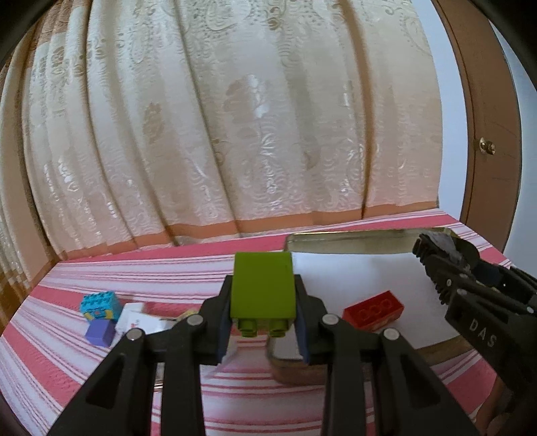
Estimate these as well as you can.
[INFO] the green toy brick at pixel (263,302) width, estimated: 31 mm
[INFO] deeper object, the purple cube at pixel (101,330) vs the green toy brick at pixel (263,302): the purple cube
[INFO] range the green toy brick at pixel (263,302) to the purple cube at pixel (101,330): 258 mm
